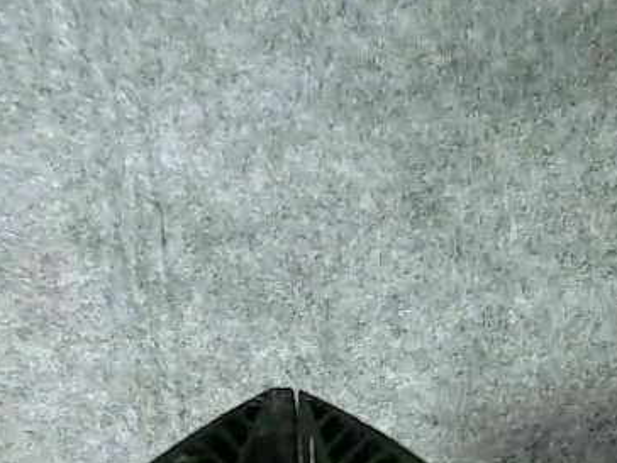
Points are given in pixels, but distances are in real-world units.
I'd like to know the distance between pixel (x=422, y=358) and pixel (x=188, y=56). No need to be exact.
approx. 0.10 m

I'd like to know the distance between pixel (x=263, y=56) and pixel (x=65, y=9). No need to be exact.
approx. 0.05 m

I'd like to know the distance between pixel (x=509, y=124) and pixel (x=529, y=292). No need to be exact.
approx. 0.04 m

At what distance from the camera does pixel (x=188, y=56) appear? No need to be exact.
approx. 0.19 m

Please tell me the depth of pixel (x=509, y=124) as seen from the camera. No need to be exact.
approx. 0.19 m

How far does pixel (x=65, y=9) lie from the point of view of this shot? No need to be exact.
approx. 0.18 m

